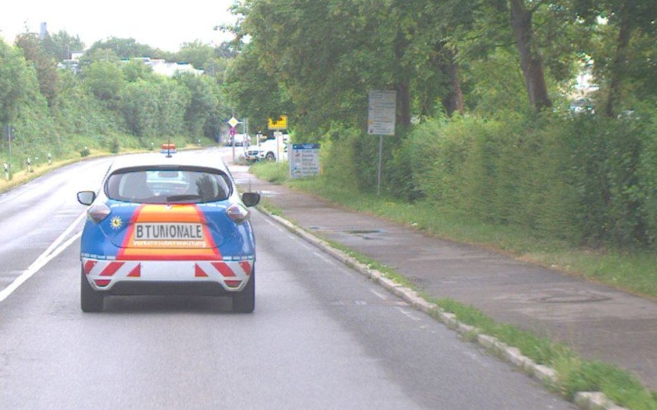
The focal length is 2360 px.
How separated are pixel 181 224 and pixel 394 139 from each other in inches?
1931

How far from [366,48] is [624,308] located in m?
44.7

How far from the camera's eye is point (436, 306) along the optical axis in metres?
23.9

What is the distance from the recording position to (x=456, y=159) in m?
54.8

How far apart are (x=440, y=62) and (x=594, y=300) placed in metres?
36.8

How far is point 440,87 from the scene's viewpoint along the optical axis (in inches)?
2714

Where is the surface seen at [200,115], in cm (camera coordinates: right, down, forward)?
(-119, -82, 2178)

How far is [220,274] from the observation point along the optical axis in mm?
21749

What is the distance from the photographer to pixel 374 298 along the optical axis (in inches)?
985

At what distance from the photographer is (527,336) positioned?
18432 millimetres

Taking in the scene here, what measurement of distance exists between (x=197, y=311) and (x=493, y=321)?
340 cm

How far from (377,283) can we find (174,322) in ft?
23.0

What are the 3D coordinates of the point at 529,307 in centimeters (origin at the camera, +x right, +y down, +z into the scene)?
(190, 96, 2242)

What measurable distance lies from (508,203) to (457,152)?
9.01 meters

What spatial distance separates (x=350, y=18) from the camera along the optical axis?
207ft

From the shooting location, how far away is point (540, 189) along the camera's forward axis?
4267 cm

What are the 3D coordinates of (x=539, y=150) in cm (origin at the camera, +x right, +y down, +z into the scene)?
(375, -97, 4224)

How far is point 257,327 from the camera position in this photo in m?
20.9
